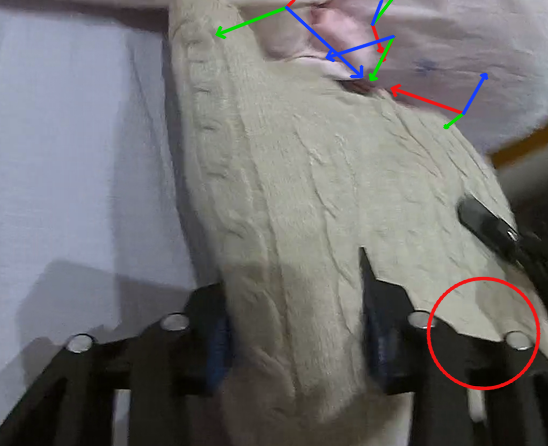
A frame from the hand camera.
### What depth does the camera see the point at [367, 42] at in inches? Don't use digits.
ten inches

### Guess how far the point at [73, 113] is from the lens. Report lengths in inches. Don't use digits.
five inches

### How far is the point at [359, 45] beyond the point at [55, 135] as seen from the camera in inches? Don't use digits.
five inches

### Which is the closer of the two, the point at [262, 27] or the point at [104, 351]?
the point at [104, 351]

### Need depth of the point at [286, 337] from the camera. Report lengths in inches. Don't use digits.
four inches

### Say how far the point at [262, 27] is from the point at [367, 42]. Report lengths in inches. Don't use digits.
five inches

